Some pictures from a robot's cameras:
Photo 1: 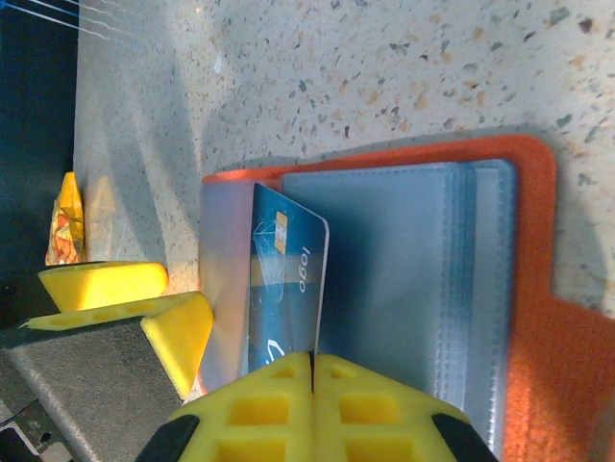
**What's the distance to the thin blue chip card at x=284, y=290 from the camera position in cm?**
11.0 cm

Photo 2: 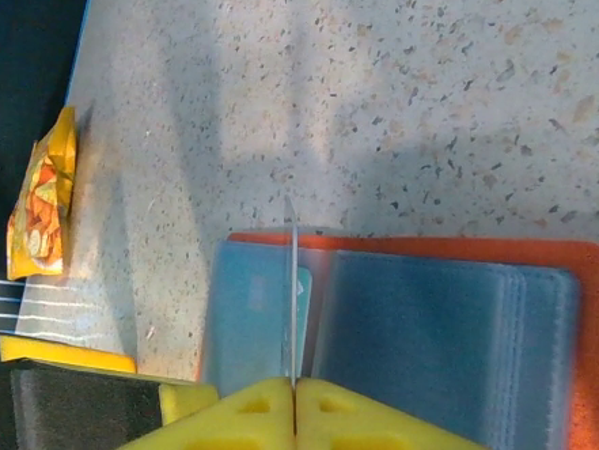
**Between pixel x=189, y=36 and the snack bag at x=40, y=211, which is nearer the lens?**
pixel x=189, y=36

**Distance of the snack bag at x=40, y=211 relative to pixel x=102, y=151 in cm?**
7.4 cm

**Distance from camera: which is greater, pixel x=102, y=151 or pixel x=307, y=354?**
pixel x=102, y=151

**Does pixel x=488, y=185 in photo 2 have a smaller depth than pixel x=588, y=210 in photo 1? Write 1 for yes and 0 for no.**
0

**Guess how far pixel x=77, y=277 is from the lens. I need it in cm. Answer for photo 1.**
19.9 cm

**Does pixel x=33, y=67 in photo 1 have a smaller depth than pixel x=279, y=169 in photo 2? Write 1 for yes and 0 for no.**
0

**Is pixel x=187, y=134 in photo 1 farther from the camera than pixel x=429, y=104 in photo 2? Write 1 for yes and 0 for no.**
1

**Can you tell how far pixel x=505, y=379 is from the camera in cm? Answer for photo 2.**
9.8 cm

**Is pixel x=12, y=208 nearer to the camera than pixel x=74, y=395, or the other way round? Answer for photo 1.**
pixel x=74, y=395

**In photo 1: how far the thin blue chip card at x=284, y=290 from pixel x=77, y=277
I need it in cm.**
14.6 cm

